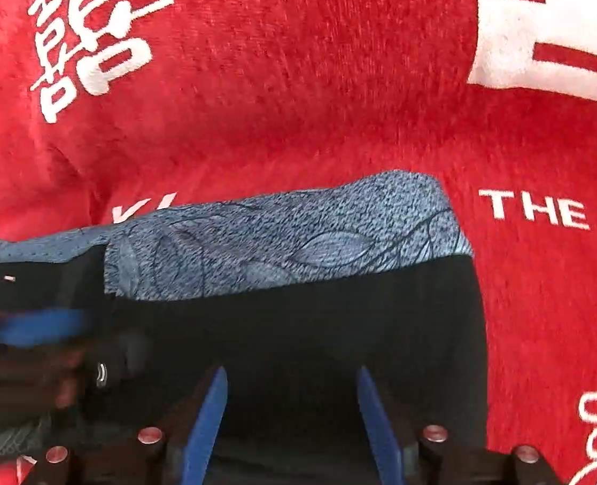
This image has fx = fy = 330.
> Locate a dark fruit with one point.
I can't answer that: there isn't a dark fruit in the photo.
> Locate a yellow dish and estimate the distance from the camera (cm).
I can't find the yellow dish in this picture.
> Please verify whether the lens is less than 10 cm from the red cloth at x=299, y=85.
no
